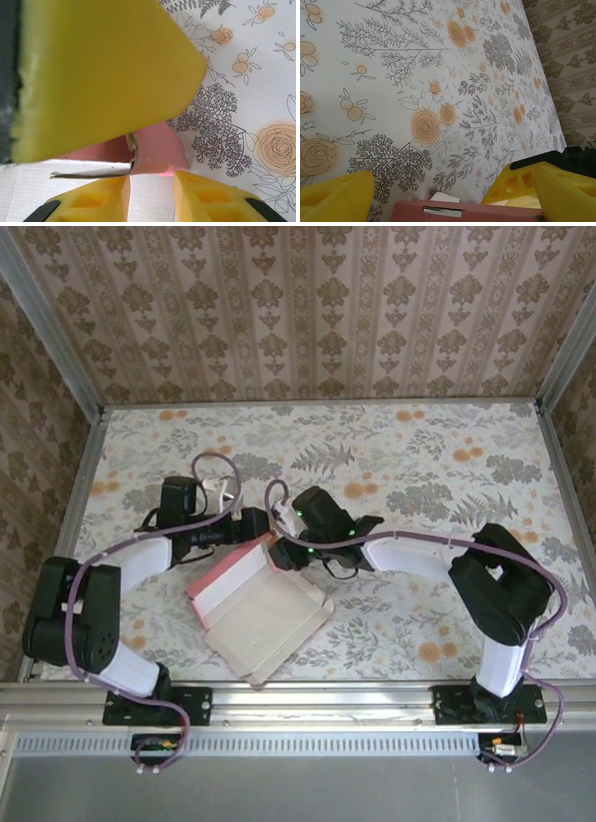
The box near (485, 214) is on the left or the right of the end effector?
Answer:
right
